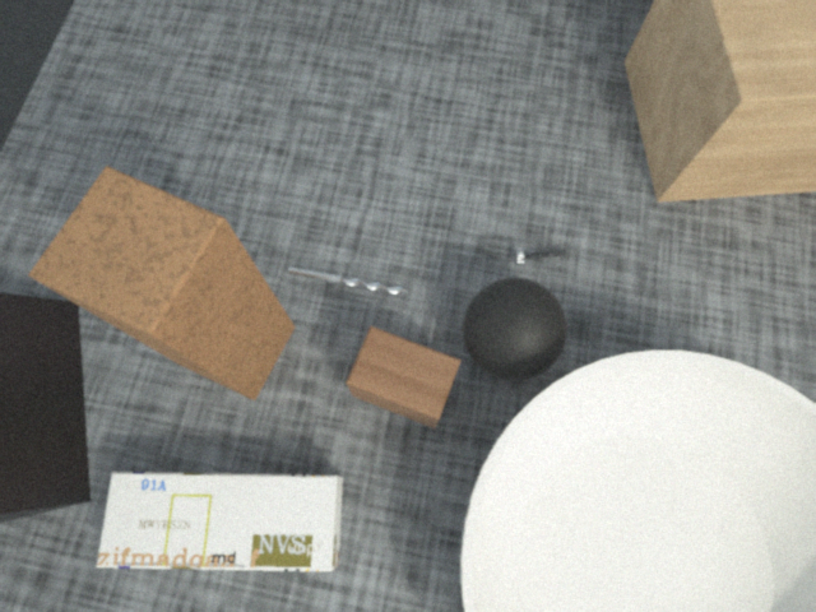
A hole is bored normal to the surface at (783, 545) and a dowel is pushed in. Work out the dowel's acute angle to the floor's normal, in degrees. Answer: 38
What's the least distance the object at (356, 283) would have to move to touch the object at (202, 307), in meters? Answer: 0.021
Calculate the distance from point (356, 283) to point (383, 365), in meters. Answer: 0.056
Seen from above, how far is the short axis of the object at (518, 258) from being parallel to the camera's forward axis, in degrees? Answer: 6
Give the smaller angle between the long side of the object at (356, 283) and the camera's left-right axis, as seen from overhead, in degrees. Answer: 11
